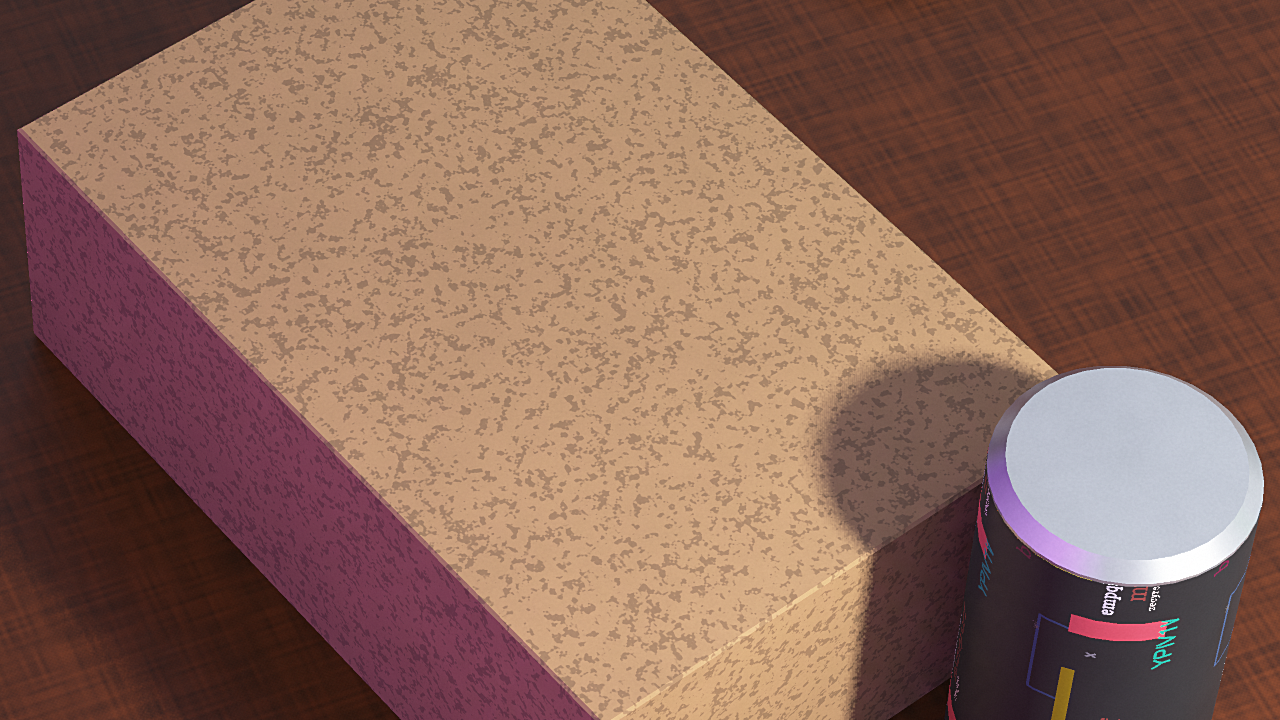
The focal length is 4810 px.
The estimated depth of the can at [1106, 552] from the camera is 3.7 ft.
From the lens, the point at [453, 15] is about 4.2 ft away.
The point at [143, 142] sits 4.1 ft from the camera.
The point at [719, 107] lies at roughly 4.1 ft from the camera.
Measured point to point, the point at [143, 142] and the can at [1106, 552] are 0.9 ft apart.
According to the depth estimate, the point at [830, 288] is 4.0 ft from the camera.
